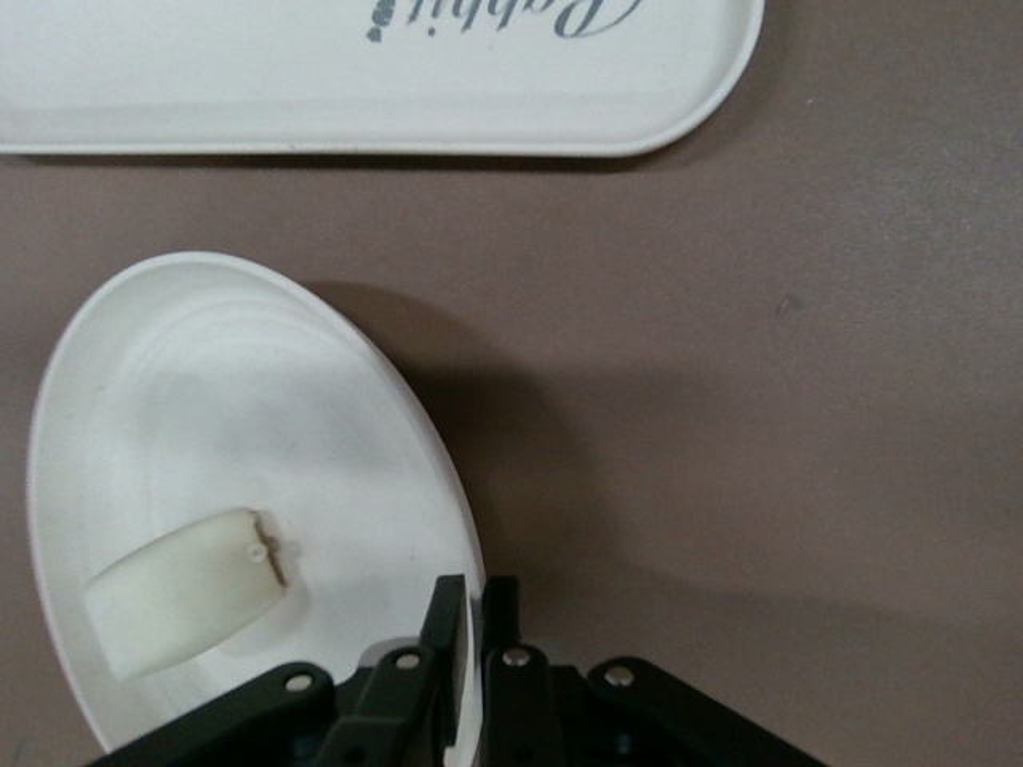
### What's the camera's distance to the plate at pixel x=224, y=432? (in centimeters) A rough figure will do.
21 cm

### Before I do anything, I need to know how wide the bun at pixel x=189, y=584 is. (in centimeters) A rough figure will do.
4 cm

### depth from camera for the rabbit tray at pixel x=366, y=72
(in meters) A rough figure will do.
0.19 m

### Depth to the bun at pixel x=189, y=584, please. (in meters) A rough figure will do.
0.19 m

